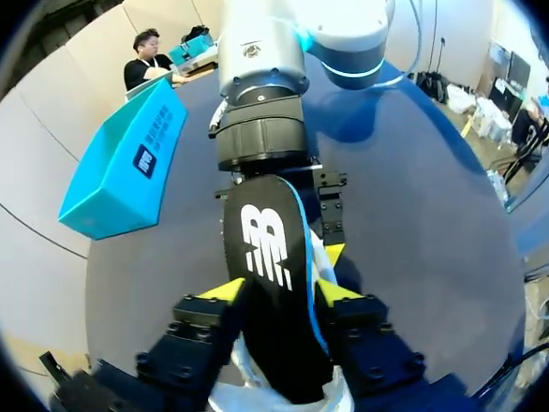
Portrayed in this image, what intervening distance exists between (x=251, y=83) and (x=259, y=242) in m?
0.139

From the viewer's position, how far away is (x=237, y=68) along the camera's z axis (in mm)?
147

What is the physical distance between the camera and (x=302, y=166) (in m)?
0.179

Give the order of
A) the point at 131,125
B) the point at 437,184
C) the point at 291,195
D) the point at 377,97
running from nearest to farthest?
the point at 291,195
the point at 437,184
the point at 131,125
the point at 377,97

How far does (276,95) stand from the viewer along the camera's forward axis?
0.161 metres

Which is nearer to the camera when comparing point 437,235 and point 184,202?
point 437,235

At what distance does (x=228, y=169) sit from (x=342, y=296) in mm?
113

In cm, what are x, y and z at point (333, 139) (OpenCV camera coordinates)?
(10.2, -11.4, 31.8)

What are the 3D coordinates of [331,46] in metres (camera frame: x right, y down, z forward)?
(0.061, -0.179, 0.161)

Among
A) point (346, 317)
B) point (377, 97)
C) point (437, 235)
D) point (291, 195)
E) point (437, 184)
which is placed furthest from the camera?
point (377, 97)

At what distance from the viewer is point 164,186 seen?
374 mm

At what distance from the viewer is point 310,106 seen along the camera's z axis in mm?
376

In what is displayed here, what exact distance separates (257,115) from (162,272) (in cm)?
28.6

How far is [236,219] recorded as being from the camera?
0.464ft

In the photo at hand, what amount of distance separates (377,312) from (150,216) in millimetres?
372

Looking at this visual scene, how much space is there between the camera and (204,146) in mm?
399

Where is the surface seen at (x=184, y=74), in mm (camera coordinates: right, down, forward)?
(-794, -1133, 1306)

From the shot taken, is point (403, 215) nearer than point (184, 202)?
Yes

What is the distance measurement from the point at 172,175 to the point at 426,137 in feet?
1.704

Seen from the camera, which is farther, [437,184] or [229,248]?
[437,184]

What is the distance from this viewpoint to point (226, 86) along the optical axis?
0.161m

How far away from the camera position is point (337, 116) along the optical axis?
34.4 cm

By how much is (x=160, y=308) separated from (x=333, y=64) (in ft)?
1.454
